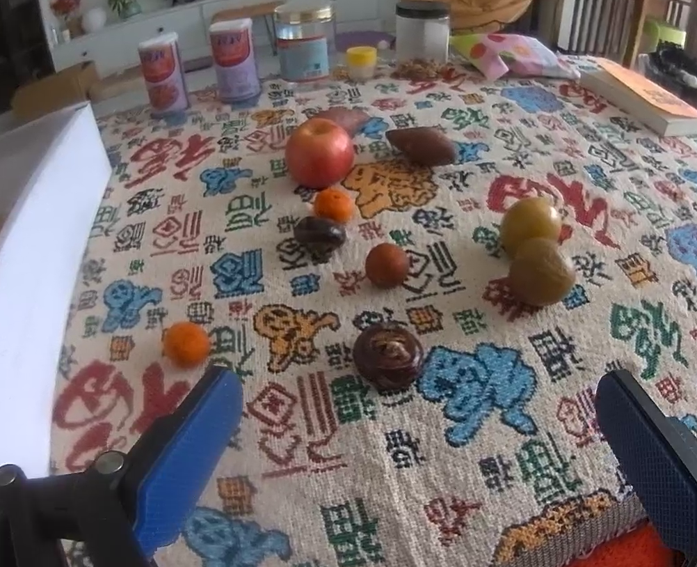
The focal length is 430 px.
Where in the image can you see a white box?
(26, 234)

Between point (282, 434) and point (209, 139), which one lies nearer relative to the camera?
point (282, 434)

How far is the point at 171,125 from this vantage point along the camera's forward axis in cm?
55.3

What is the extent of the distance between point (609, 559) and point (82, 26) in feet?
11.182

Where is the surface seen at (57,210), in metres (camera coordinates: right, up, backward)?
(-0.267, 0.058, -0.320)

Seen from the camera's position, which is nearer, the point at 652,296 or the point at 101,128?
the point at 652,296

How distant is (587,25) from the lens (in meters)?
1.760

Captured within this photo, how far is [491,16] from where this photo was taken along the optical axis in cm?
162.4

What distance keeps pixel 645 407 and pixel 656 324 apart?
0.778ft

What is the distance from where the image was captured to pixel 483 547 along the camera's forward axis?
0.594 feet

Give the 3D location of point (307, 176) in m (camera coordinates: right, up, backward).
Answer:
(-0.040, 0.097, -0.387)

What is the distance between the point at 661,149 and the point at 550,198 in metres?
0.234

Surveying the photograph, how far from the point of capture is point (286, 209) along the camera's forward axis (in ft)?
1.273

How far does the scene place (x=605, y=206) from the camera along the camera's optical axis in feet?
1.165

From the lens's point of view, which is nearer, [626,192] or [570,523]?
[570,523]

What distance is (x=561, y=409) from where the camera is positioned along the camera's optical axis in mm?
229

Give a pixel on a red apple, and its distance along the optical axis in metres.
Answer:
(319, 152), 0.373 metres

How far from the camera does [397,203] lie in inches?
14.93

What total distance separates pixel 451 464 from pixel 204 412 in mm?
163

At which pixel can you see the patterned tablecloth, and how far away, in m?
(492, 457), 0.216 m
